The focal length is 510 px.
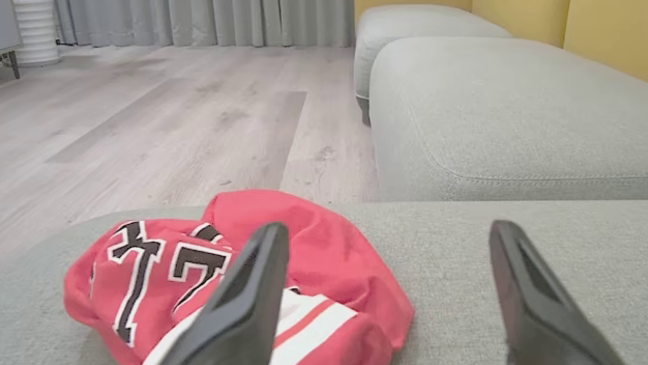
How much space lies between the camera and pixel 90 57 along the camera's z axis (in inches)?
127.22

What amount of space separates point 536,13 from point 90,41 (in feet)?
10.062

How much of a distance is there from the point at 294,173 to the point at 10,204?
2.335 ft

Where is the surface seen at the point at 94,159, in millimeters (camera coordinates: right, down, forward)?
(-688, -69, 1627)

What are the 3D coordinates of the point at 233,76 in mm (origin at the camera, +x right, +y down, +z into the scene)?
(-451, -538, 2676)

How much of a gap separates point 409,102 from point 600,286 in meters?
0.640

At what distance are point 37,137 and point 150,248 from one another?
180.2 cm

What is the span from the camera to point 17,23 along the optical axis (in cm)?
261.9

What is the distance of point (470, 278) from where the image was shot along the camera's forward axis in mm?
311

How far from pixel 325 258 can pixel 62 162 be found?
155.8cm

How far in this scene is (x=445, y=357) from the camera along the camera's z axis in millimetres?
249

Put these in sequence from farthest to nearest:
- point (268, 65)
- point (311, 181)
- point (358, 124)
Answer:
point (268, 65)
point (358, 124)
point (311, 181)

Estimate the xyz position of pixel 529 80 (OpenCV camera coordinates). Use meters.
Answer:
(0.376, -0.188, 0.894)

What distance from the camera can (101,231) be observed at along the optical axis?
44.5cm

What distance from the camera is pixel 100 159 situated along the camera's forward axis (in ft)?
5.333

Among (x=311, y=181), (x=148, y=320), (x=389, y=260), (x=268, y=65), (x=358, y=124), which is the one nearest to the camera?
(x=148, y=320)

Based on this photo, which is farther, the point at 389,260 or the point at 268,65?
the point at 268,65

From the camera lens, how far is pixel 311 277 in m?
0.253

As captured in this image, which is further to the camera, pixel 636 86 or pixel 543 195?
pixel 636 86

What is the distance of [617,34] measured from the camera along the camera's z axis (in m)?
1.201

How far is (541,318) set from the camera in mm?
71

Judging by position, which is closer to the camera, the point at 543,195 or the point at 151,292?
the point at 151,292

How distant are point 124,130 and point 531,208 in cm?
173.9
